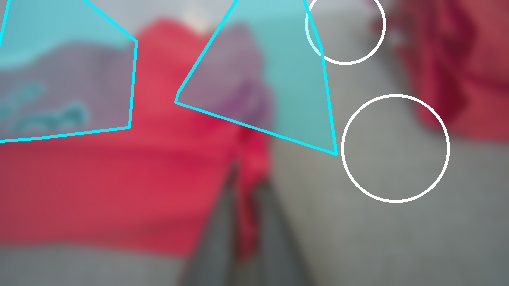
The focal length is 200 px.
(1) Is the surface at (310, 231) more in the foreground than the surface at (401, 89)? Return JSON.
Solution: {"estimate": true}
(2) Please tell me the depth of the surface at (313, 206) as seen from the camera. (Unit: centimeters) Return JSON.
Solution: {"estimate_cm": 8.9}
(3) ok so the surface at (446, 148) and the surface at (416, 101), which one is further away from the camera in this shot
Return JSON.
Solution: {"estimate": "surface at (416, 101)"}
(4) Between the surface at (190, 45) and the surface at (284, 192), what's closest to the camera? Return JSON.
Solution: {"estimate": "surface at (284, 192)"}
